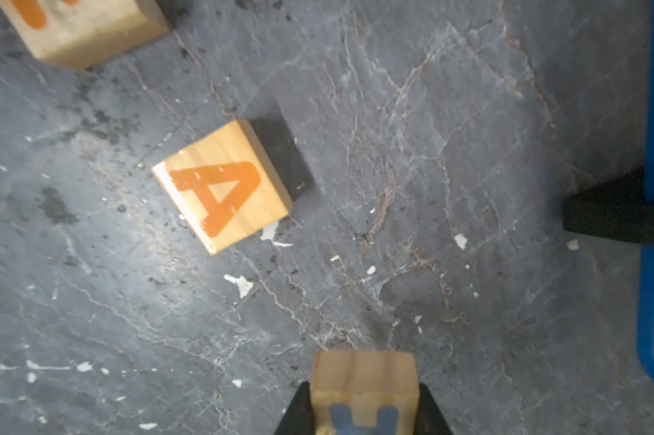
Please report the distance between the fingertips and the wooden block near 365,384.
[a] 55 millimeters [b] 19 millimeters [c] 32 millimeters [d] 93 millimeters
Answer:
b
